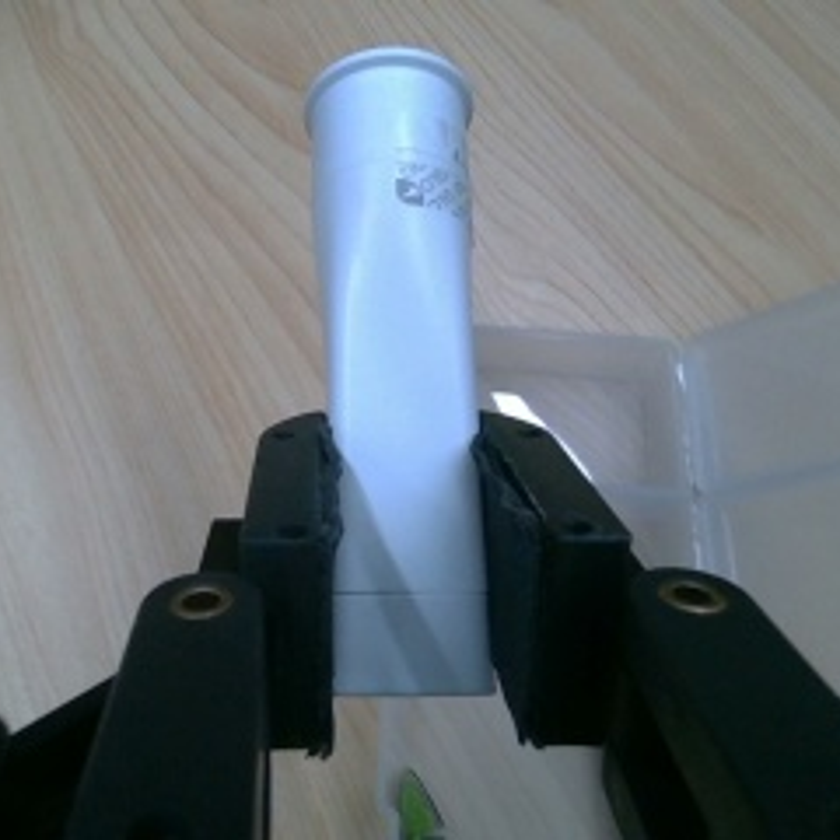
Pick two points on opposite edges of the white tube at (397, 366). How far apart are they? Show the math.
Real span ≈ 7.2 cm
Endpoints: (386, 50), (409, 690)
Span in pixels = √((409 - 386)² + (690 - 50)²) = 640 px
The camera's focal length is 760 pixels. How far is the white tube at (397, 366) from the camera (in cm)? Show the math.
Depth = focal length · real span / span in pixels = 760 · 7.2 / 640 = 8.6 cm
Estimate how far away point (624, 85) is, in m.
0.262
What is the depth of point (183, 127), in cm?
25.0
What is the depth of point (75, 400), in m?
0.210
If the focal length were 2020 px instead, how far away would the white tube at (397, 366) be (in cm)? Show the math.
Depth = focal length · real span / span in pixels = 2020 · 7.2 / 640 = 22.7 cm
